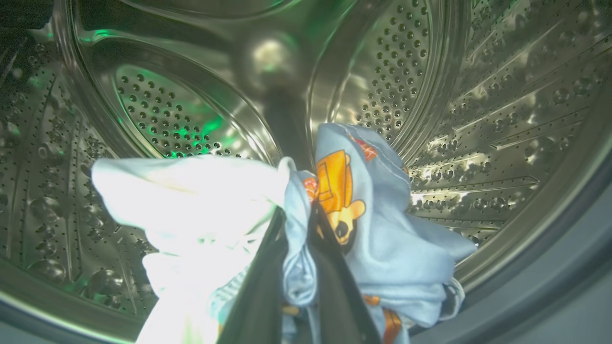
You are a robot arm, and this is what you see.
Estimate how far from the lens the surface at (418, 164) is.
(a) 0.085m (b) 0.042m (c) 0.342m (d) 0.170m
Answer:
(c)
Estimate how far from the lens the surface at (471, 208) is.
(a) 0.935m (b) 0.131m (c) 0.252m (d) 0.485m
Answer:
(c)
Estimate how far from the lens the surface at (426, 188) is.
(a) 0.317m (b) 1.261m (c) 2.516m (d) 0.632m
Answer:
(a)
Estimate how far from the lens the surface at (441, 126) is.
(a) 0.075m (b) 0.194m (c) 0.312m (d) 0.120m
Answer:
(c)
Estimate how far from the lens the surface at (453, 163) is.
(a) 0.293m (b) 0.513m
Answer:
(a)
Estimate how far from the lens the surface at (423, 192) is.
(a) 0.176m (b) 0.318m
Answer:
(b)
